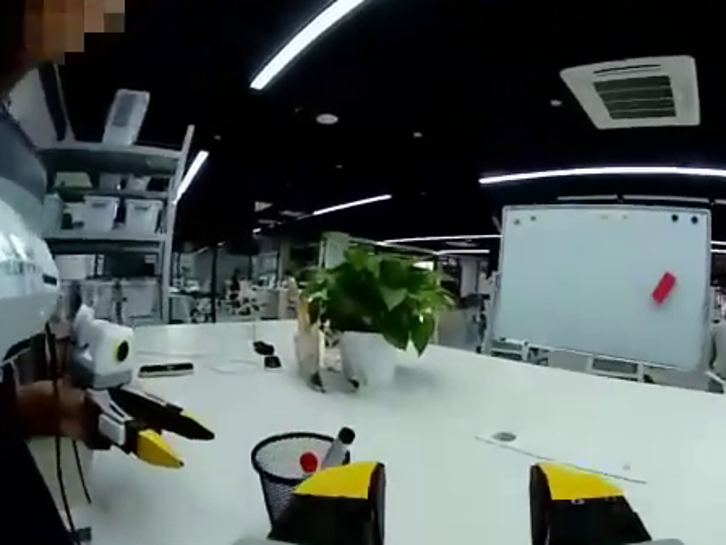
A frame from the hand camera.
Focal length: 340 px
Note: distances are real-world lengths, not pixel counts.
Query: Distance, point (666, 393) to point (650, 310)?
Result: 45.5 centimeters
Query: Is the distance from the camera to point (603, 102) smaller than the distance from the camera to the holder at (292, 464)? Answer yes or no.
Result: no
Query: Camera-to-point (564, 281) range?
Result: 122.4 centimeters
Query: Distance of point (666, 393) from the lens?
Result: 60.6 centimeters
Query: Which of point (511, 231) or point (632, 257) is the shorter distance from the camera?
Result: point (632, 257)
